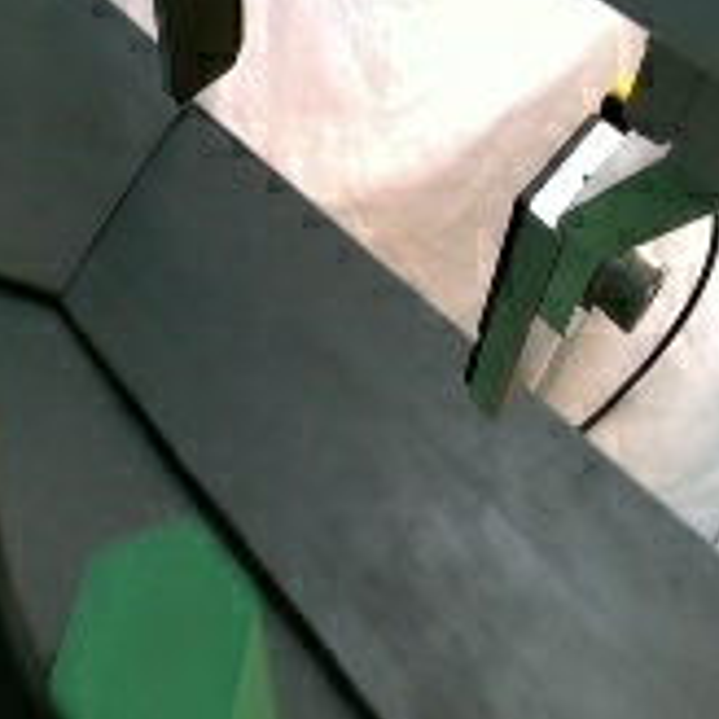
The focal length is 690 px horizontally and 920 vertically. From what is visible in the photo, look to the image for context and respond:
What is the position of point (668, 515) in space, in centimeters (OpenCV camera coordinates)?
(18.0, 6.8, 42.2)

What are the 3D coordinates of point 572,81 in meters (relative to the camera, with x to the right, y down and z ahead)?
(0.176, -0.174, 0.586)

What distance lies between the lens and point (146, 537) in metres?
0.140

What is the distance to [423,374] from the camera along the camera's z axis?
46.2cm

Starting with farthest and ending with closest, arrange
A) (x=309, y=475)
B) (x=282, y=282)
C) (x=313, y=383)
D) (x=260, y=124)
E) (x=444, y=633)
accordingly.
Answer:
(x=260, y=124) > (x=282, y=282) > (x=313, y=383) > (x=309, y=475) > (x=444, y=633)

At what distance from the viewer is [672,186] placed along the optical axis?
3.86 inches

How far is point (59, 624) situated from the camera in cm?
24.8

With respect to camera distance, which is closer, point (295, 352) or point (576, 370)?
point (295, 352)

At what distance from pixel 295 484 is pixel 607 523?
0.180 metres

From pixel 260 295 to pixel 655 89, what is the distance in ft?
1.339

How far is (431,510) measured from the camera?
0.406m

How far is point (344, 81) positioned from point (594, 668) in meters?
0.461

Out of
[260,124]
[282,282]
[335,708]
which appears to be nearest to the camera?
[335,708]

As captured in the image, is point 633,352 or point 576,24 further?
point 576,24

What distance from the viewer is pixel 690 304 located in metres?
0.508

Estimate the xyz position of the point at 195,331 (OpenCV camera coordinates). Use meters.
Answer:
(-0.114, -0.015, 0.466)

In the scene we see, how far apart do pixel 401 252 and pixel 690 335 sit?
0.761 feet

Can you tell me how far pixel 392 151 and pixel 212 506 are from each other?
33.6 centimetres

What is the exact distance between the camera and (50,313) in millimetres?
467

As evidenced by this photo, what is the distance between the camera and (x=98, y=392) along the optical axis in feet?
1.397

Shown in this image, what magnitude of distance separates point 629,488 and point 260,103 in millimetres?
451

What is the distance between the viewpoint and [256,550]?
1.250 ft

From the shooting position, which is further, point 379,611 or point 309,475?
point 309,475
